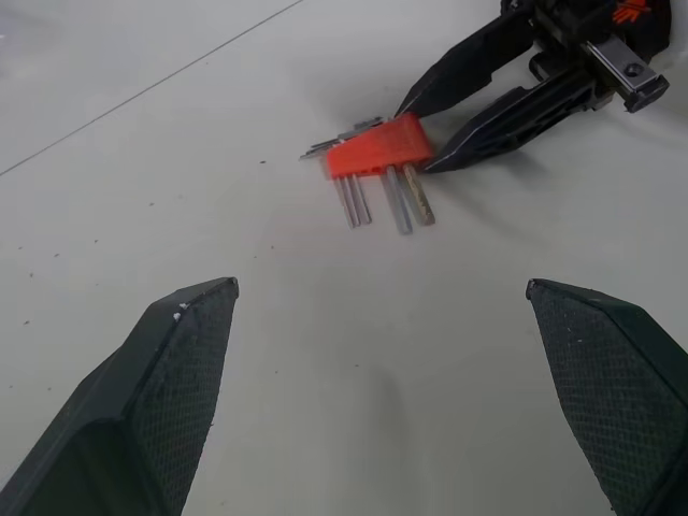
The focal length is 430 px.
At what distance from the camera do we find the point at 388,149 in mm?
199

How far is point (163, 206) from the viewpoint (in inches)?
7.84

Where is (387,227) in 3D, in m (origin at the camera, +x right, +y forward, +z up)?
(0.019, 0.184, 0.014)

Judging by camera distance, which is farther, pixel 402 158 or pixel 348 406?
pixel 402 158

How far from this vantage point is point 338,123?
0.22m

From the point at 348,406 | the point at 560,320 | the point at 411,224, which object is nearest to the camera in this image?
the point at 560,320

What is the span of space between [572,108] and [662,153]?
2.02 inches

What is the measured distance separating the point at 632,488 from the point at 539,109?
149mm

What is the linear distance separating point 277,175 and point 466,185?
0.09 metres

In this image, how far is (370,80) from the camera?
0.754ft

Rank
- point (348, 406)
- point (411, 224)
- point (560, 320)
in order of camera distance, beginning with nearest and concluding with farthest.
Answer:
point (560, 320), point (348, 406), point (411, 224)

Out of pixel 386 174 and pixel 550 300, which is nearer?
pixel 550 300

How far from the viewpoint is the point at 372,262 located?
17.6cm

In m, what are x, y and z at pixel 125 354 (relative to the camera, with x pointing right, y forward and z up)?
(-0.033, 0.064, -0.014)

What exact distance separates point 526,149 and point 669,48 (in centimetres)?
6.2

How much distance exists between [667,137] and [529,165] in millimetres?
65

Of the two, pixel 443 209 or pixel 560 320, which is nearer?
pixel 560 320

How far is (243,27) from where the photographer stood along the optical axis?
0.27m

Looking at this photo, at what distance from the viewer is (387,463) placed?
0.13 metres

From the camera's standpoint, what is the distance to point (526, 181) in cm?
18.6

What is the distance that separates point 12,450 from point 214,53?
22.5cm

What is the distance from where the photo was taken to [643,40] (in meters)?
0.16

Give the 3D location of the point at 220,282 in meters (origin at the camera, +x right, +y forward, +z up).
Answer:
(-0.027, 0.093, -0.005)
